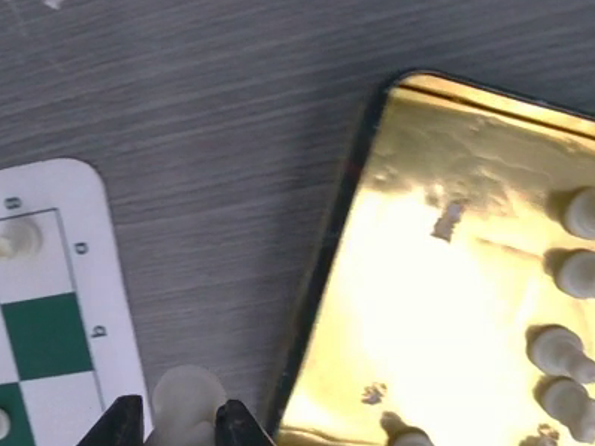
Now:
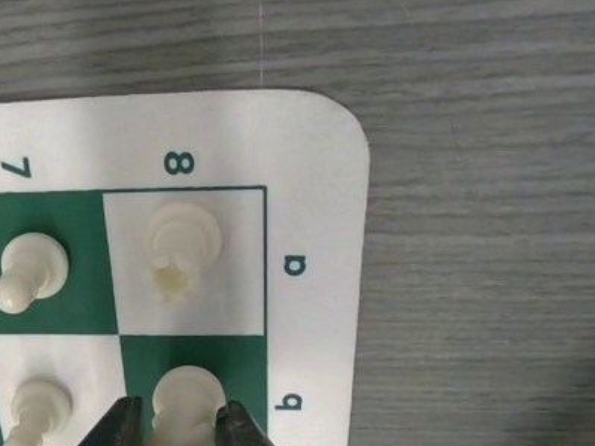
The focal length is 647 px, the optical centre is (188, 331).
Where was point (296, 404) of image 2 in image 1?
[102, 332]
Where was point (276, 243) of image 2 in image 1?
[69, 237]
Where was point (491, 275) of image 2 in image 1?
[184, 237]
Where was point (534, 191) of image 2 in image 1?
[190, 189]
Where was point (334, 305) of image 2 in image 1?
[108, 267]
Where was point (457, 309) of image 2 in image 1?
[173, 260]
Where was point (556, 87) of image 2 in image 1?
[181, 137]
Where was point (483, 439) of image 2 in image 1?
[215, 339]
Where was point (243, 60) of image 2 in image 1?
[34, 148]
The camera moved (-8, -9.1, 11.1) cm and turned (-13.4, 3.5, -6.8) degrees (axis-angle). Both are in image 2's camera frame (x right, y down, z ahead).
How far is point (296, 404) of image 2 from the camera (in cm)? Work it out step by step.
Match in image 1: (102, 332)
Lens distortion: small
Without the rotation = (102, 332) rotated by (13.4, -3.5, 6.8) degrees = (68, 164)
Disparity in y = 164 - 404 = -240 px
Pixels from centre = 164 - 331 = -167 px
Depth = (focal length * move down - pixels from centre * move ahead) / disparity = (647 * (-9.1) - (-167) * 11.1) / (-240) = (-5887.7 - (-1853.7)) / (-240) = -4034 / (-240) = 16.8 cm
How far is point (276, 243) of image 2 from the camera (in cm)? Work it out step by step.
Match in image 1: (69, 237)
Lens distortion: small
Without the rotation = (69, 237) rotated by (13.4, -3.5, 6.8) degrees = (40, 54)
Disparity in x = 40 - 276 = -236 px
Pixels from centre = 40 - 188 = -148 px
Depth = (focal length * move right - pixels from centre * move ahead) / disparity = (647 * (-8) - (-148) * 11.1) / (-236) = (-5176 - (-1642.8)) / (-236) = -3533.2 / (-236) = 15.0 cm
